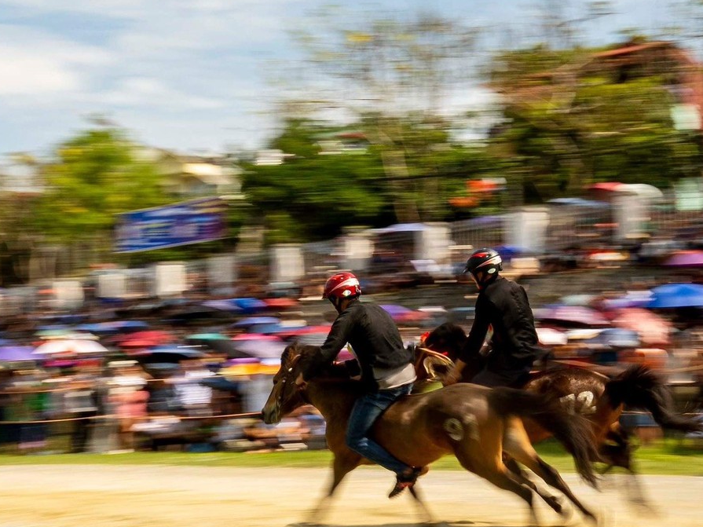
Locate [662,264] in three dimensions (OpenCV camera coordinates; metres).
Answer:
(6.54, 0.00, 24.15)

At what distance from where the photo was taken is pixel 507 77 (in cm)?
3790

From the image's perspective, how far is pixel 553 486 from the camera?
8.54m

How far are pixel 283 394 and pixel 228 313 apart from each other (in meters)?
19.9

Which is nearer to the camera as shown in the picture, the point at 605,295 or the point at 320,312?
the point at 605,295

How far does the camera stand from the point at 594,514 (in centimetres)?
886

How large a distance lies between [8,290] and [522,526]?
3645cm

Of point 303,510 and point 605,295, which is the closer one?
point 303,510

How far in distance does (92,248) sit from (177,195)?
9.27 m

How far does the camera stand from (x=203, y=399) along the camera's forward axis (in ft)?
66.9

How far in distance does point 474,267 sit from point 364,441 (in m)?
1.60

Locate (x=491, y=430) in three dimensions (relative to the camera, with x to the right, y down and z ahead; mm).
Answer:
(1013, 1212, 8361)

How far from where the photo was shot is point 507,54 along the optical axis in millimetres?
37790

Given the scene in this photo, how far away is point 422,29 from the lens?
128 ft

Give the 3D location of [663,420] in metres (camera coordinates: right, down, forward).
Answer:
(2.41, 1.21, 8.80)

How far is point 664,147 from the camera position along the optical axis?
3575 centimetres

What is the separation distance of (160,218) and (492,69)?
13.5 meters

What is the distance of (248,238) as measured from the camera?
43.5 m

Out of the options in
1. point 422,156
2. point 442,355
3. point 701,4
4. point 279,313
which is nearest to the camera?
point 442,355

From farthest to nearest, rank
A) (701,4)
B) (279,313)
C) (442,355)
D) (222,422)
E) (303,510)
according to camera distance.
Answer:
(701,4), (279,313), (222,422), (303,510), (442,355)

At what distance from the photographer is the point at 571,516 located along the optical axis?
961 centimetres

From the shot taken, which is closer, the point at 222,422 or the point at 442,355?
the point at 442,355

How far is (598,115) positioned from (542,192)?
3.18m
